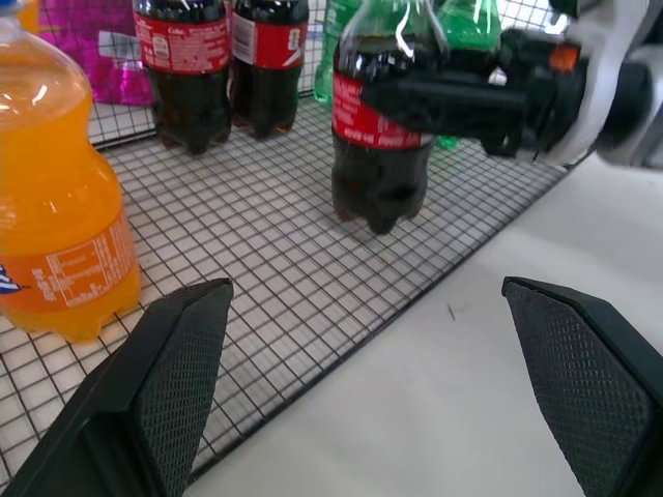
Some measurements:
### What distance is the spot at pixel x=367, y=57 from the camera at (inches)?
Its depth is about 8 inches.

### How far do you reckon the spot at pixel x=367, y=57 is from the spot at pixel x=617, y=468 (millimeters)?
Around 185 millimeters.

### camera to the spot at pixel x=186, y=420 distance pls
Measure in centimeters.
Approximately 7 centimeters.

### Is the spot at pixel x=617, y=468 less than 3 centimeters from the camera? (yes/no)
no

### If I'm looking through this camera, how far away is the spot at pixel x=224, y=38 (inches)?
Close to 11 inches.

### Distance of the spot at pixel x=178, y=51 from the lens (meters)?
Roughly 0.26 meters.

